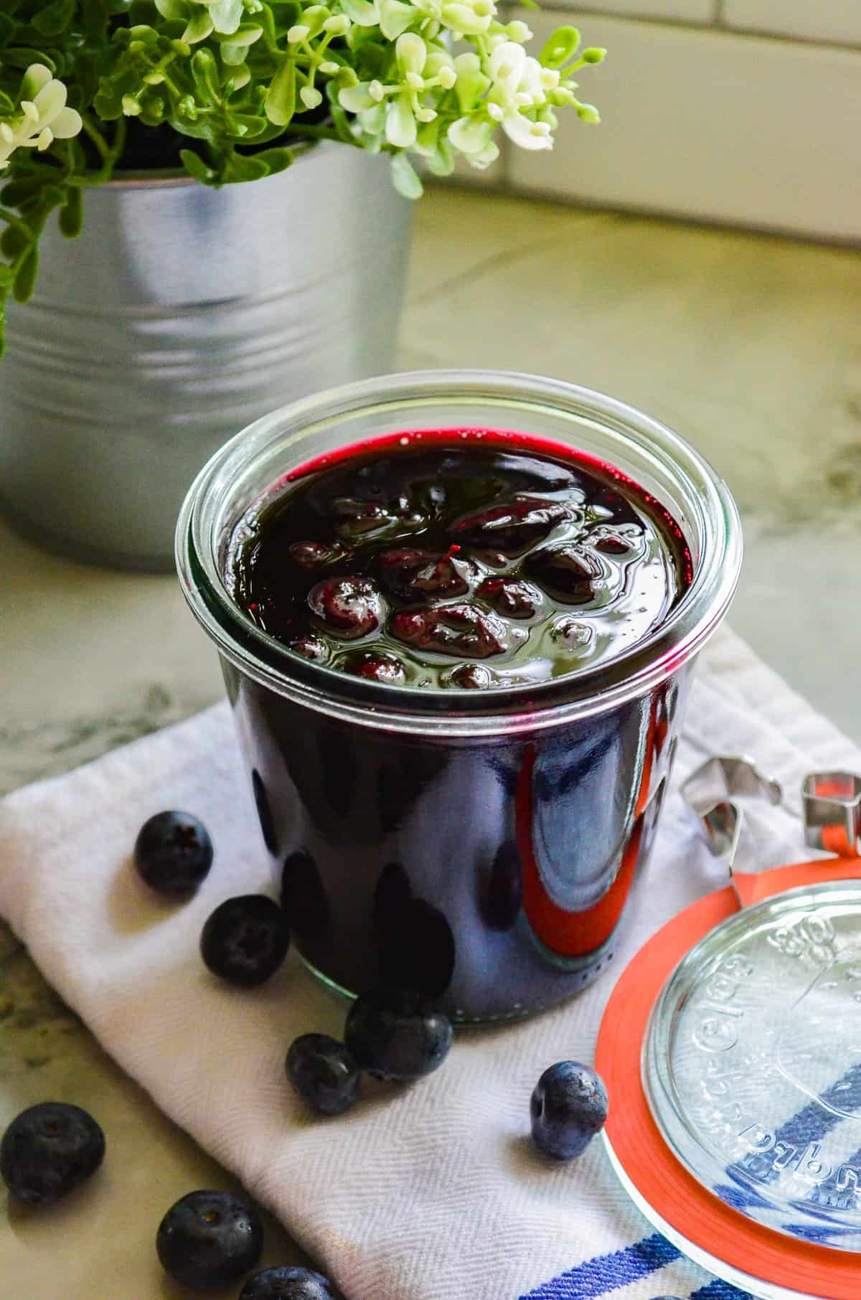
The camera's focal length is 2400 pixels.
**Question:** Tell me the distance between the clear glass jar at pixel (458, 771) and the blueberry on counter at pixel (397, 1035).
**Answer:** About 51 millimeters.

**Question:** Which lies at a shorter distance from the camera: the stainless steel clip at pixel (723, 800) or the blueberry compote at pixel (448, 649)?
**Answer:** The blueberry compote.

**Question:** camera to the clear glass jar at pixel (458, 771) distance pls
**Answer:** About 379 millimeters.

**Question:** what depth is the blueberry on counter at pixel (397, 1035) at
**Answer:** About 400 millimeters.

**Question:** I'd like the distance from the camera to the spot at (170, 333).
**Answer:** About 471 millimeters.

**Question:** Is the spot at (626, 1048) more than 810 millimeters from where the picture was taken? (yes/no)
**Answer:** No.

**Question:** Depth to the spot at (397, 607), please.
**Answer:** About 390 millimeters.

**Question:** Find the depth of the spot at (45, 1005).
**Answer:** About 428 millimeters.

